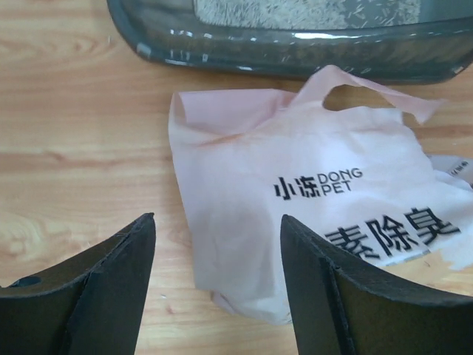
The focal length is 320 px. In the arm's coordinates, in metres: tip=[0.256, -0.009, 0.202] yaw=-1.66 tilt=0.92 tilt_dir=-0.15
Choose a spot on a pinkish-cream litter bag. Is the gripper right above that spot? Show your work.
Pinkish-cream litter bag: pixel (276, 157)
Where the gripper would land: (212, 211)
Offset right in the image ~ 0.039 m
Offset up in the image ~ 0.034 m
Image right, in the arm's axes = (cos(yaw), sin(yaw)) = (cos(-1.66), sin(-1.66)) = (-0.089, -0.996)
Image up, in the arm's axes = (-sin(yaw), cos(yaw)) = (0.996, -0.089)
Move = offset right * image right + offset up * image up = 0.039 * (-0.089, -0.996) + 0.034 * (0.996, -0.089) = (0.030, -0.042) m
Target = tip + move = (0.256, -0.009) + (0.030, -0.042) = (0.286, -0.051) m
Distance to move = sqrt(0.030**2 + (-0.042)**2) = 0.052 m
Lined up (within 0.02 m)? 0.052 >= 0.02, so no
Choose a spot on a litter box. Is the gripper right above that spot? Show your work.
Litter box: pixel (397, 41)
Where the gripper would land: (212, 211)
Offset right in the image ~ 0.149 m
Offset up in the image ~ 0.133 m
Image right, in the arm's axes = (cos(yaw), sin(yaw)) = (cos(-1.66), sin(-1.66)) = (-0.089, -0.996)
Image up, in the arm's axes = (-sin(yaw), cos(yaw)) = (0.996, -0.089)
Move = offset right * image right + offset up * image up = 0.149 * (-0.089, -0.996) + 0.133 * (0.996, -0.089) = (0.119, -0.160) m
Target = tip + move = (0.256, -0.009) + (0.119, -0.160) = (0.375, -0.169) m
Distance to move = sqrt(0.119**2 + (-0.160)**2) = 0.199 m
Lined up (within 0.02 m)? 0.199 >= 0.02, so no
